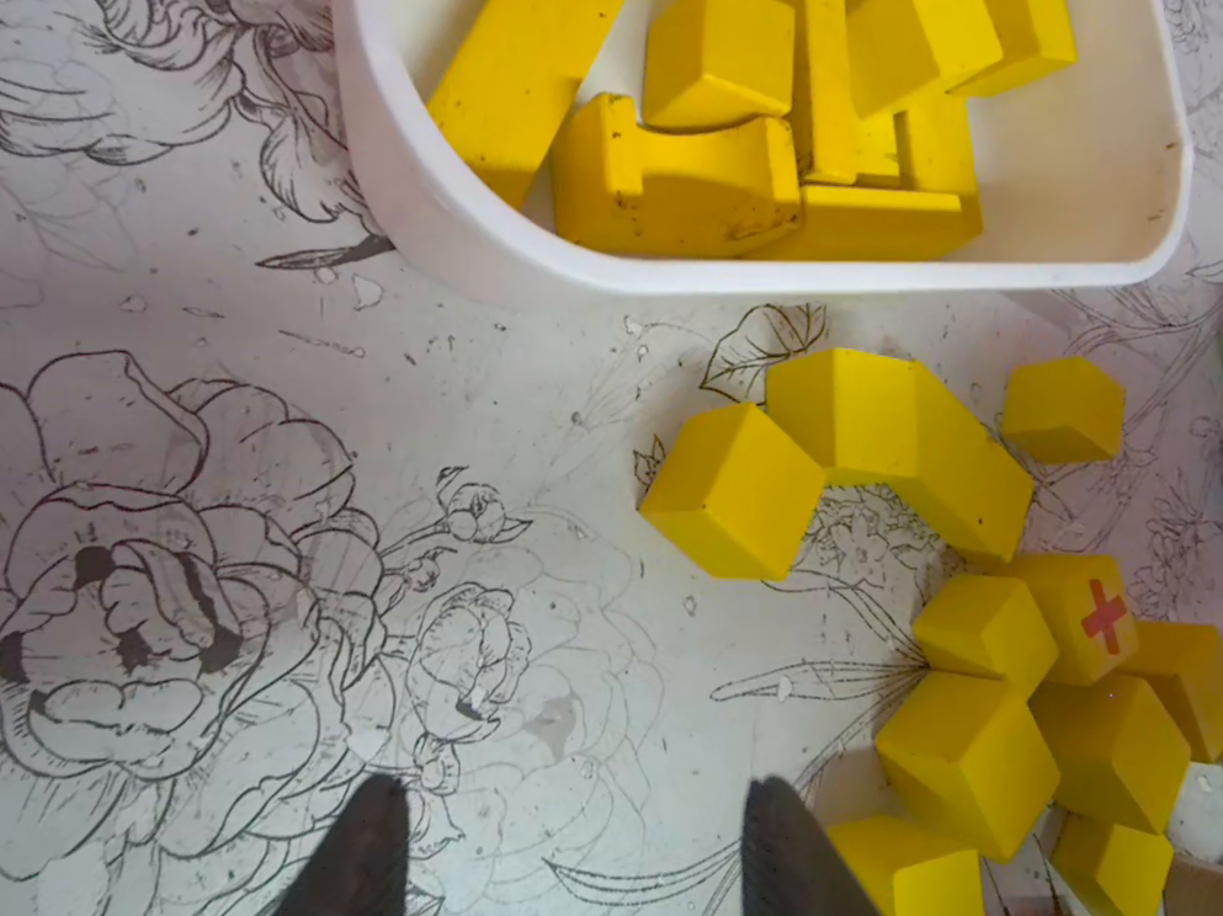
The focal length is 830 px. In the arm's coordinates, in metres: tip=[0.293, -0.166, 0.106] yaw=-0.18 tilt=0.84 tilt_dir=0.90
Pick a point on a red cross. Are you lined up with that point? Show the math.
Red cross: at (1095, 622)
Where the gripper would land if lowered straight down: (375, 711)
Gap right in the image: about 0.204 m
Gap up in the image: about 0.013 m
Image right, in the arm's axes = (cos(yaw), sin(yaw)) = (cos(-0.18), sin(-0.18)) = (0.984, -0.179)
Image up, in the arm's axes = (-sin(yaw), cos(yaw)) = (0.179, 0.984)
Move = gap right * image right + gap up * image up = 0.204 * (0.984, -0.179) + 0.013 * (0.179, 0.984) = (0.203, -0.024) m
New position = tip + move = (0.293, -0.166) + (0.203, -0.024) = (0.496, -0.190) m
Distance to move = sqrt(0.203^2 + (-0.024)^2) = 0.204 m
Lined up (within 0.02 m)? 0.204 >= 0.02, so no
